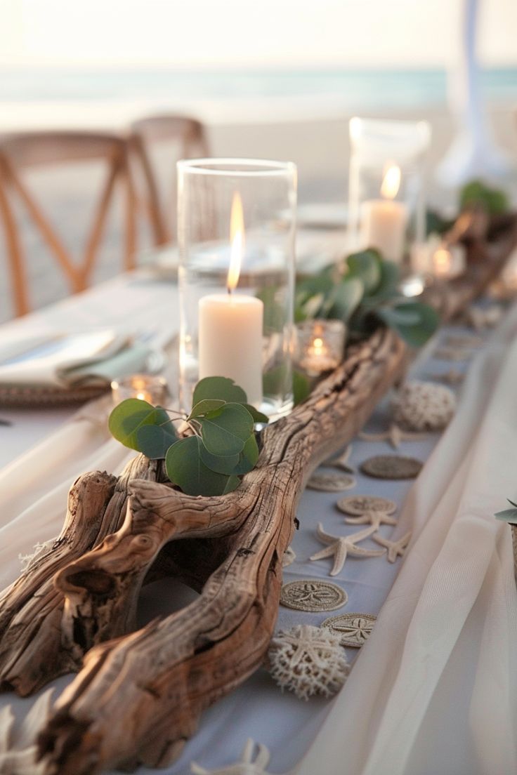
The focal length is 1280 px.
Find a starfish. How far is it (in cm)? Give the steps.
Location: (344, 547)
Endpoints: (309, 557), (383, 549)
Apparent size = √((383 - 309)² + (557 - 549)²) = 74 px
Real size ≈ 5.7 cm
Depth = focal length × real size / apparent size = 1280 × 5.7 / 74 = 98.6 cm
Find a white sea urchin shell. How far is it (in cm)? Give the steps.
Location: (308, 661)
Endpoints: (270, 644), (345, 678)
Apparent size = √((345 - 270)² + (678 - 644)²) = 82 px
Real size ≈ 5.4 cm
Depth = focal length × real size / apparent size = 1280 × 5.4 / 82 = 84.3 cm
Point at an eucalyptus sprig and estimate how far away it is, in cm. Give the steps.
Location: (206, 440)
Endpoints: (109, 426), (257, 445)
Apparent size = √((257 - 109)² + (445 - 426)²) = 149 px
Real size ≈ 11.0 cm
Depth = focal length × real size / apparent size = 1280 × 11.0 / 149 = 94.5 cm
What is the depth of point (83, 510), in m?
0.894
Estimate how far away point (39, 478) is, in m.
1.114
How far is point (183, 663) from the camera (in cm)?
78.1
